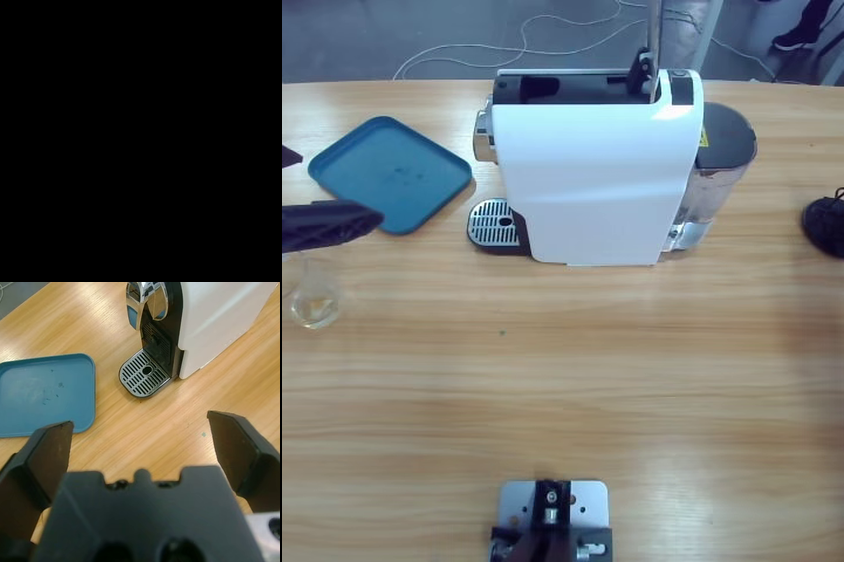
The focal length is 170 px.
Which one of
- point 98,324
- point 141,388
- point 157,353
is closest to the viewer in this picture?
point 157,353

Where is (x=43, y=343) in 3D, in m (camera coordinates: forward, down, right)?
(0.404, -0.177, -0.218)

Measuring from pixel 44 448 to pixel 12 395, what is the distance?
0.38 metres

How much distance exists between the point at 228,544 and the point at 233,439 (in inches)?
2.42

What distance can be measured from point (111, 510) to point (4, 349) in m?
0.52

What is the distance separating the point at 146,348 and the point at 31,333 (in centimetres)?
28.6

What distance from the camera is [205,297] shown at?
0.585ft

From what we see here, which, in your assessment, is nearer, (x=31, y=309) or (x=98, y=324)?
(x=98, y=324)

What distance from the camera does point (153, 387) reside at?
0.32 meters

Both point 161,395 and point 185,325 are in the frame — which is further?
point 161,395

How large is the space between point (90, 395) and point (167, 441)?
18.1cm

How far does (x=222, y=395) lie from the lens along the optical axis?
1.082ft

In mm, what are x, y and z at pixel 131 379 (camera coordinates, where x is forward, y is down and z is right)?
(332, -79, -16)

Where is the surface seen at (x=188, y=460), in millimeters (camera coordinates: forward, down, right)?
(308, 70, 87)

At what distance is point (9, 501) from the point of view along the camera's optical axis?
0.213 feet

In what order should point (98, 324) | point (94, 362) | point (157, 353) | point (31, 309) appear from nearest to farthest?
point (157, 353)
point (94, 362)
point (98, 324)
point (31, 309)

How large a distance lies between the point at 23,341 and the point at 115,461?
35.4 cm

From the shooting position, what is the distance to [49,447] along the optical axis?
8.9cm

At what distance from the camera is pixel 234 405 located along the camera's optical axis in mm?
322

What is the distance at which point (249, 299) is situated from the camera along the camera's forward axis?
241mm

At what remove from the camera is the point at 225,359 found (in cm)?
34.6

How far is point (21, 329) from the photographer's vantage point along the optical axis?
0.42 metres

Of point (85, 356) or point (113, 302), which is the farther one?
point (113, 302)
